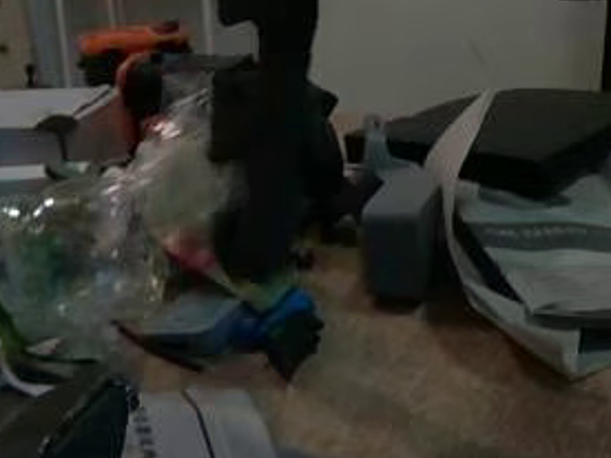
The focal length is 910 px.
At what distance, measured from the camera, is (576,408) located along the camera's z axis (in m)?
0.341

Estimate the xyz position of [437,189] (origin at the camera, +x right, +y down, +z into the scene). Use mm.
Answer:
(66, -20, 451)

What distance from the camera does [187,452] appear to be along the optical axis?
296mm

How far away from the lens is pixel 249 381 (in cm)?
37.7

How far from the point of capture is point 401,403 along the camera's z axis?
0.350 meters

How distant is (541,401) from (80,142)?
14.53 inches

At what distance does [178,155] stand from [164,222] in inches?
1.17

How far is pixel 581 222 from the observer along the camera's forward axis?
1.595 feet

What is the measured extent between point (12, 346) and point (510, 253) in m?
0.237

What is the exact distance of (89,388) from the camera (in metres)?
0.098

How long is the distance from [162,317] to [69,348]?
4.6cm

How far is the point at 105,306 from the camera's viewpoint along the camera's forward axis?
393mm

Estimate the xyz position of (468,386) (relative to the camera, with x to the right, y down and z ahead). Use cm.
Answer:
(6.6, 6.4, 36.0)

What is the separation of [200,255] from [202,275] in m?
0.017

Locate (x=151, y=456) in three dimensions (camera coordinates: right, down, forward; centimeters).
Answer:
(-5.1, 7.5, 29.4)

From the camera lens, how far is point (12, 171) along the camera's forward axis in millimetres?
595

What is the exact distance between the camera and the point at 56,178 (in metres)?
0.570

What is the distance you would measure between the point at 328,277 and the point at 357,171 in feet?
0.277
